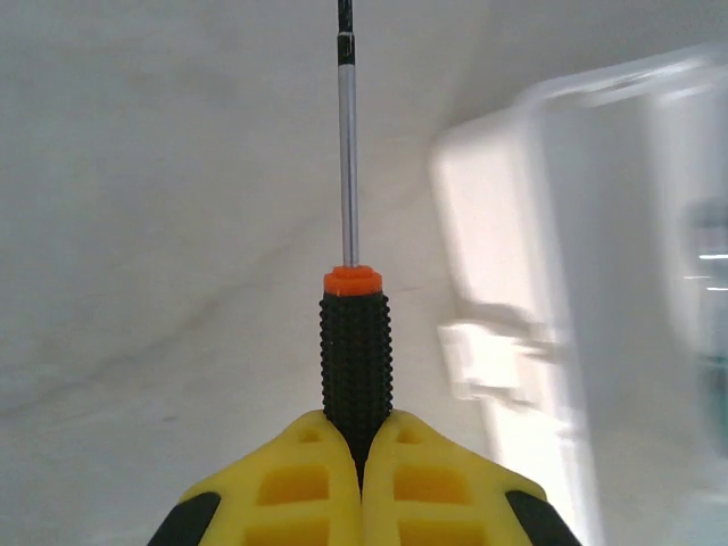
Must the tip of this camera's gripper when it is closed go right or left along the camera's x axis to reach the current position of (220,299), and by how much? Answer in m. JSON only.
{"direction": "left", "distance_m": 0.063}

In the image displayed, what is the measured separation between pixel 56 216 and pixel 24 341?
50 mm

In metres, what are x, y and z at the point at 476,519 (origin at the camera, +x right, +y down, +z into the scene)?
(0.015, 0.032, 0.058)

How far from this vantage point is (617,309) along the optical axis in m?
0.322

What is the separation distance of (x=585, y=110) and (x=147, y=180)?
10.40 inches

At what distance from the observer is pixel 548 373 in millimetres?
200

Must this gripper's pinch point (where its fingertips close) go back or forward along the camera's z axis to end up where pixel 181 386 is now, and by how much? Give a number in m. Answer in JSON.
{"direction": "forward", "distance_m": 0.106}

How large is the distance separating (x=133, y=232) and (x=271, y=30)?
108 millimetres

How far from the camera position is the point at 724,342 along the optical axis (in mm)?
238

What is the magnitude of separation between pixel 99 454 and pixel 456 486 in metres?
0.176

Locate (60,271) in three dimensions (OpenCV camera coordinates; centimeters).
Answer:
(-11.6, -0.1, 17.4)

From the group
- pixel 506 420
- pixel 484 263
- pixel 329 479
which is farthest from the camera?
pixel 506 420

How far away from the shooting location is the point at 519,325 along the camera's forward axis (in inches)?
8.40

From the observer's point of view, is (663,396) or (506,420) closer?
(506,420)

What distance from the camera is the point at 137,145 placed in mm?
181

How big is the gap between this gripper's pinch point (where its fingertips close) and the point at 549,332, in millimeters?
133

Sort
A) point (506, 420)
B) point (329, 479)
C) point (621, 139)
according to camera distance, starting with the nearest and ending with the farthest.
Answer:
1. point (329, 479)
2. point (506, 420)
3. point (621, 139)

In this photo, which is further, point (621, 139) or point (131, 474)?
point (621, 139)

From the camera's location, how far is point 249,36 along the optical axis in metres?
0.196

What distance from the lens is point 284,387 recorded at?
22.0 cm

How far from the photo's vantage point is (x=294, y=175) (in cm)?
21.1

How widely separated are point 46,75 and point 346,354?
6.55 inches

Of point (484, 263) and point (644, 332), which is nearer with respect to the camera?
point (484, 263)

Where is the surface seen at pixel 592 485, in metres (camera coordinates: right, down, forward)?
(0.176, 0.158, 0.332)

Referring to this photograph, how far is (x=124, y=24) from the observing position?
174mm

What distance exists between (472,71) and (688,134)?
0.390ft

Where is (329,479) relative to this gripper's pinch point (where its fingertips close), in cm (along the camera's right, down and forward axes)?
(-0.5, -0.4, -2.5)
